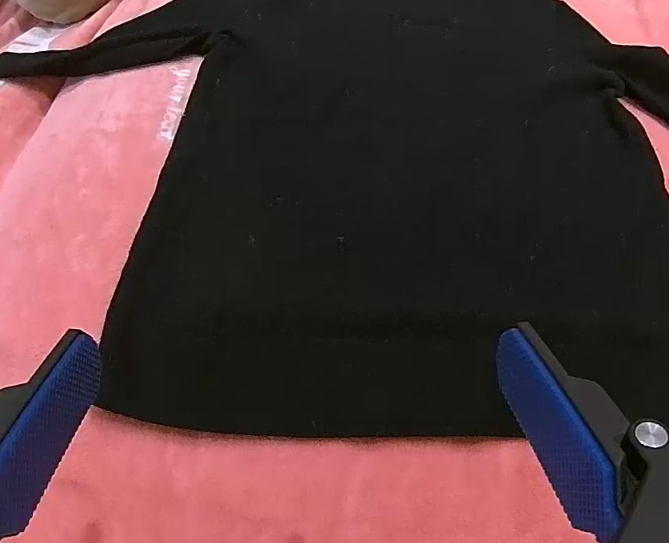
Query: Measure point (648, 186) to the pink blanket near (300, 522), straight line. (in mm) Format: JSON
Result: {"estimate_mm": 338}
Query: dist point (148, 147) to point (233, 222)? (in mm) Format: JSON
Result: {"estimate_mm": 118}
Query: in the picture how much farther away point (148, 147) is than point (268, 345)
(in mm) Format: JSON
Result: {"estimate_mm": 89}
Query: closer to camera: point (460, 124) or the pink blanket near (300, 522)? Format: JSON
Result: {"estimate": "pink blanket near (300, 522)"}
